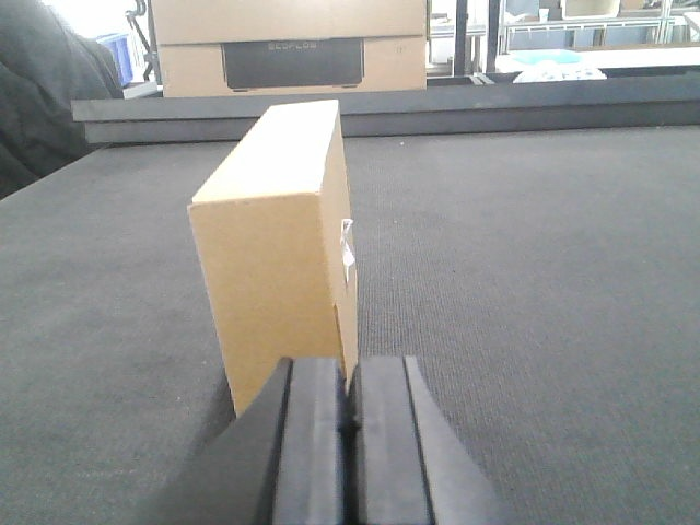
> is the camera less than 80 in away from the spot at pixel (202,103)
Answer in JSON.
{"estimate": true}
> I'd like to know the distance between the spot at pixel (188,142) and the spot at pixel (49,213). In inches, please. Answer in JSON.
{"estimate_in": 14.0}
> Pick the nearer of the spot at pixel (654,408) and the spot at pixel (49,213). Answer in JSON.
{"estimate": "spot at pixel (654,408)"}
> depth of the spot at pixel (676,85)
In inches, please. Answer in JSON.
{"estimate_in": 35.7}
> Which is nearer to us in this shot, the spot at pixel (567,208) or the spot at pixel (188,142)? Answer in JSON.
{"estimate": "spot at pixel (567,208)"}
> does the spot at pixel (48,401) sit further than 7 in away from the lens
Answer in JSON.
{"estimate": true}
> Judging from the image, how far is the spot at pixel (567,208) from the spot at pixel (48,401)? In inches, please. Answer in JSON.
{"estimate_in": 21.0}
